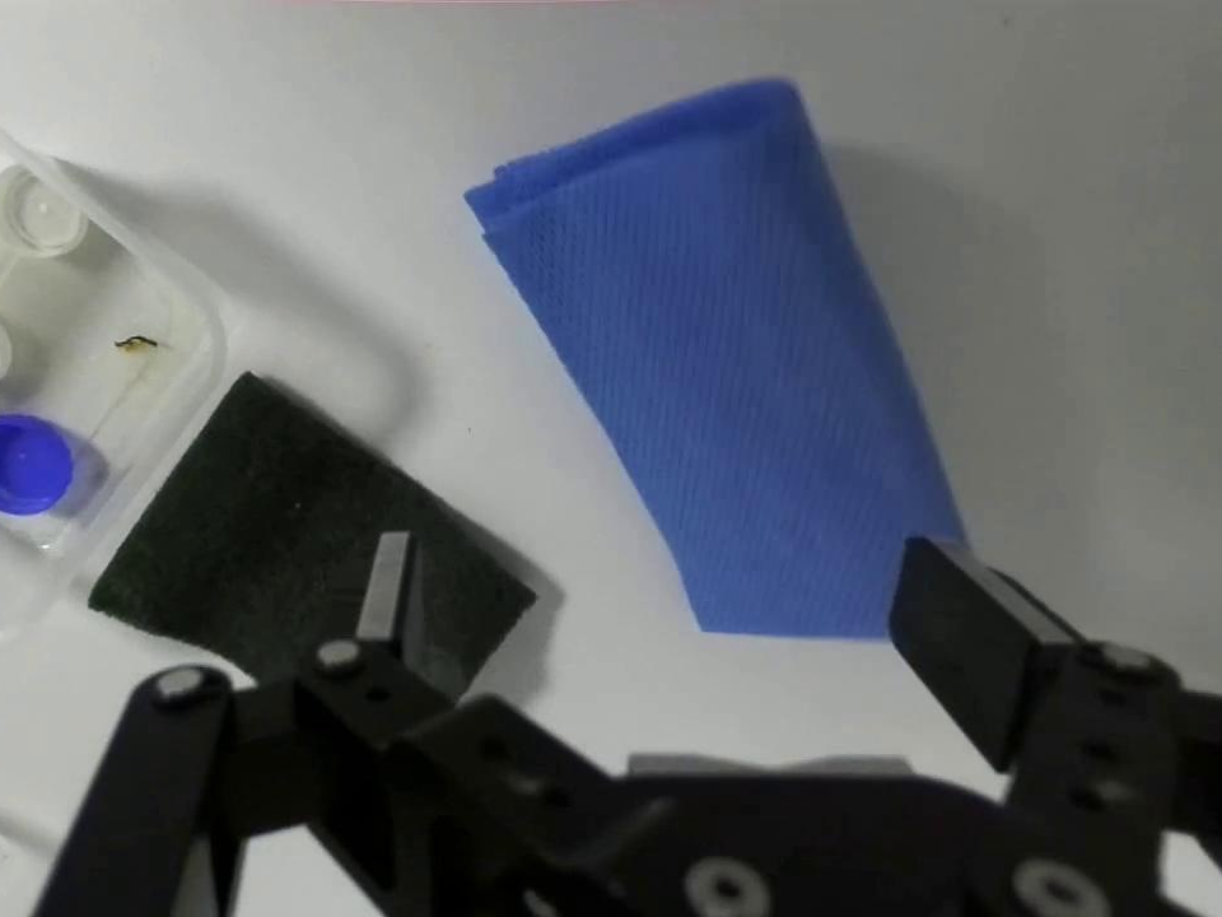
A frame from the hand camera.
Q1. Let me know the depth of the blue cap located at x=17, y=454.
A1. 35.6 centimetres.

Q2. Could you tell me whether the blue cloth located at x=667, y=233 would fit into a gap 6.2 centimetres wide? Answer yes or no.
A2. No.

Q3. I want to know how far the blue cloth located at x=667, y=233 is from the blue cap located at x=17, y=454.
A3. 25.5 centimetres.

